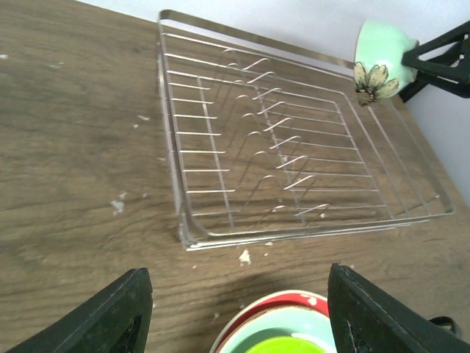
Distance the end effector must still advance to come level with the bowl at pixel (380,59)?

around 32.5 centimetres

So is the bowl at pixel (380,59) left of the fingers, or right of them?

right

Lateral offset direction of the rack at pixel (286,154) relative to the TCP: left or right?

right

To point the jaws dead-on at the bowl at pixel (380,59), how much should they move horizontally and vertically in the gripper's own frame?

right by 18.2 centimetres, then up by 5.7 centimetres

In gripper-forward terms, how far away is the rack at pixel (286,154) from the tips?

around 39.3 centimetres

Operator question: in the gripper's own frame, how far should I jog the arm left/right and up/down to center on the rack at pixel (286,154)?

right by 8.2 centimetres, then down by 9.8 centimetres

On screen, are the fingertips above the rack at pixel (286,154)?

no

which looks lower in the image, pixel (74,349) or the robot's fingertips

pixel (74,349)

